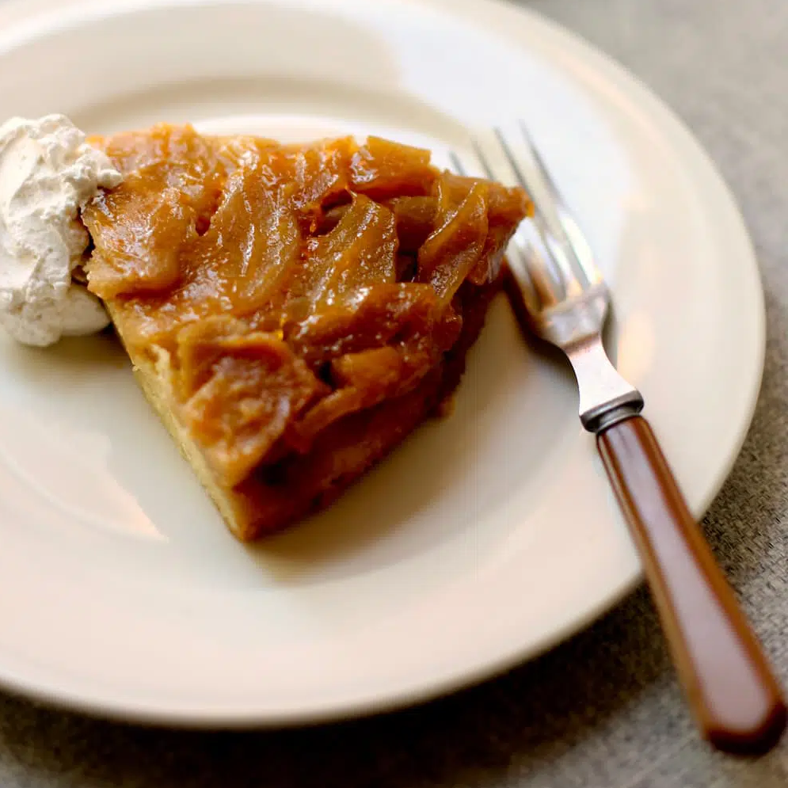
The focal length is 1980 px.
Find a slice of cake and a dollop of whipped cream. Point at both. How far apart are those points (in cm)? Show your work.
Slice of cake: at (291, 304), depth ≈ 42.2 cm
Dollop of whipped cream: at (30, 226), depth ≈ 43.8 cm
Gap across the image ≈ 6.0 cm
Depth gap = 43.8 − 42.2 = 1.6 cm
Distance = √(gap across the image² + depth gap²) = √(6.0² + 1.6²) = 6.2 cm
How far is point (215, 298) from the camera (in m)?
0.423
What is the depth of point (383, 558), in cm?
40.7
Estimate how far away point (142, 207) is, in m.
0.437
